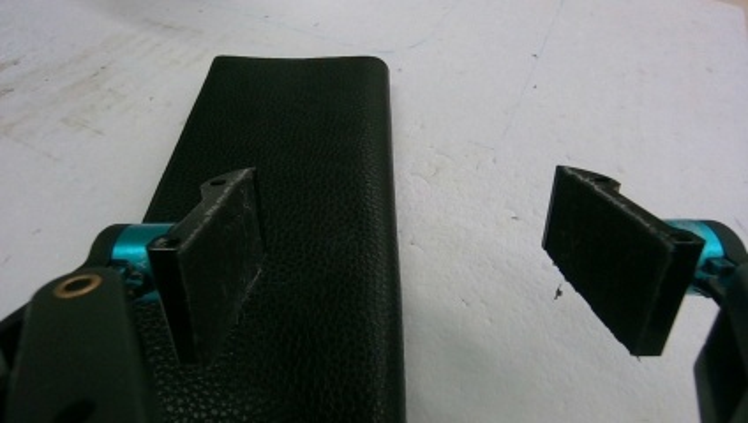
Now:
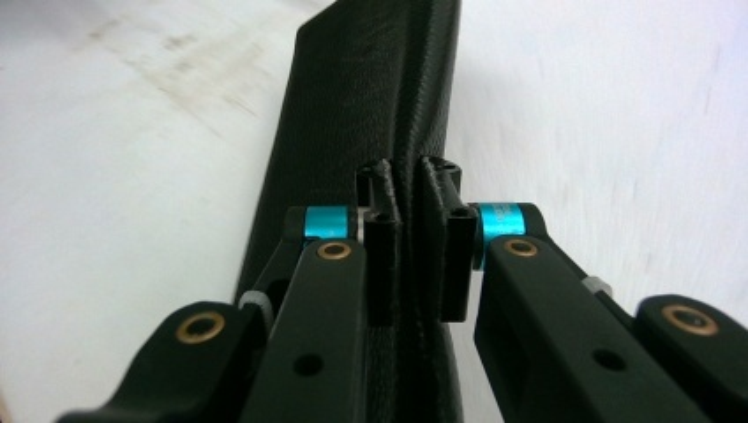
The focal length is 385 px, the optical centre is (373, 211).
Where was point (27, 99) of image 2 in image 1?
out of view
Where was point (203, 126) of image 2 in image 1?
[34, 151]
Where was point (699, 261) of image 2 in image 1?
hidden
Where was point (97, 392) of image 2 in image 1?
out of view
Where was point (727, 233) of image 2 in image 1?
hidden
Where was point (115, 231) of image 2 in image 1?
out of view
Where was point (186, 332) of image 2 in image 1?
on the gripper
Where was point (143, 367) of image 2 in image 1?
on the gripper
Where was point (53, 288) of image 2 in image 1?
out of view
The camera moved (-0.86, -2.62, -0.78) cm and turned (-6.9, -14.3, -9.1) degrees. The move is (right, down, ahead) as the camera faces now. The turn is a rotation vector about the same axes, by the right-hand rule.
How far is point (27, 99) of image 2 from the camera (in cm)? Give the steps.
Match in image 1: out of view, so can't triangulate
Estimated depth ≈ 25.4 cm
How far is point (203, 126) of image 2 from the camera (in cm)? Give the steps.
Match in image 1: (34, 151)
Lens distortion: small
Without the rotation = (34, 151) rotated by (6.9, 14.3, 9.1) degrees = (183, 76)
Disparity in y = 76 - 126 = -50 px
Pixels from centre = 76 - 211 = -135 px
Depth = (focal length * move down - pixels from centre * move ahead) / disparity = (385 * (-2.62) - (-135) * (-0.78)) / (-50) = (-1008.7 - 105.3) / (-50) = -1114 / (-50) = 22.3 cm
